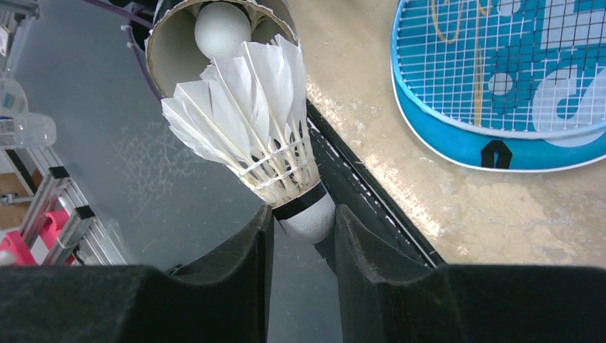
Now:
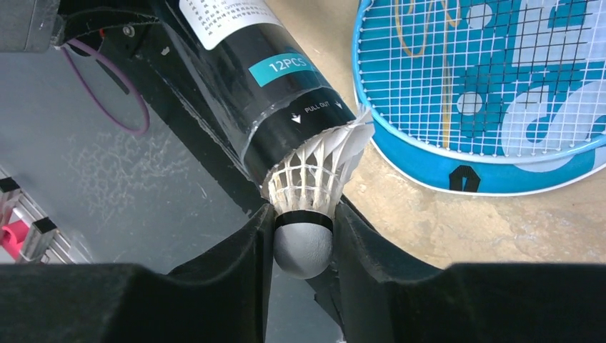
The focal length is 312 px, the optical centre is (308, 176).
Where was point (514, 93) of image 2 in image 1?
[544, 70]
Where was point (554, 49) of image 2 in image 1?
[580, 29]
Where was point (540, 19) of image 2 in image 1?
[566, 3]
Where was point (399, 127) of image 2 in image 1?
[433, 106]
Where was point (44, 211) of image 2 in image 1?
[86, 200]
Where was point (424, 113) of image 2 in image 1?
[457, 92]
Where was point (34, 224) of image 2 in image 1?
[76, 209]
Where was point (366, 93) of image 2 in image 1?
[403, 76]
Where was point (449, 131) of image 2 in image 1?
[480, 109]
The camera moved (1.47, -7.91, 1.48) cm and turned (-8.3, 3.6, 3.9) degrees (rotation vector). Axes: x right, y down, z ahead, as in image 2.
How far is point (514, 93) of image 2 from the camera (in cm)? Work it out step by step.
Match in image 1: (544, 70)
Lens distortion: small
Without the rotation = (544, 70) rotated by (8.3, -3.6, -3.9) degrees = (519, 7)
Parallax in y = 7 - 93 = -86 px
Pixels from centre = 7 - 176 = -169 px
Depth = (focal length * move down - pixels from centre * move ahead) / parallax = (312 * (-7.91) - (-169) * 1.48) / (-86) = (-2467.92 - (-250.12)) / (-86) = -2217.8 / (-86) = 25.8 cm
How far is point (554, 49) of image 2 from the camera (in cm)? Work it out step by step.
Match in image 1: (580, 29)
Lens distortion: small
Without the rotation = (580, 29) rotated by (8.3, -3.6, -3.9) degrees = (556, -40)
Parallax in y = -40 - 49 = -89 px
Pixels from centre = -40 - 176 = -216 px
Depth = (focal length * move down - pixels from centre * move ahead) / parallax = (312 * (-7.91) - (-216) * 1.48) / (-89) = (-2467.92 - (-319.68)) / (-89) = -2148.24 / (-89) = 24.1 cm
